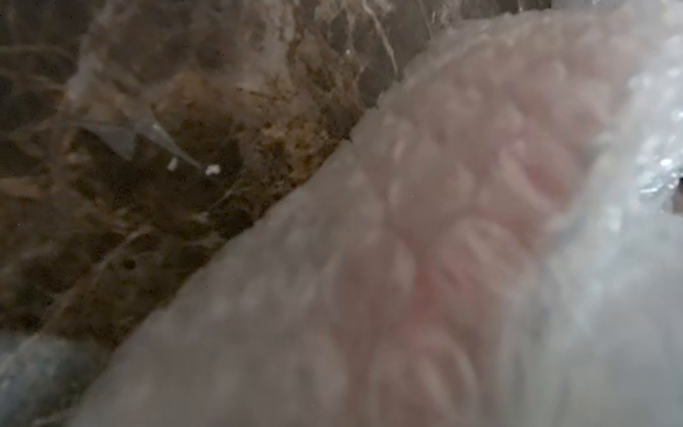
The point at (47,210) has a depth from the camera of 8.7 cm.
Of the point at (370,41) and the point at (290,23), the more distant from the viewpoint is the point at (370,41).
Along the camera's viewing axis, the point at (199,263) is 11.1 cm out.
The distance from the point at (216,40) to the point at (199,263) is 4.4 cm.
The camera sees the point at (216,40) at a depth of 10.1 cm.
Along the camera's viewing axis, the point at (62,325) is 9.3 cm out.
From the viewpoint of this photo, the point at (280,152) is 12.1 cm away.
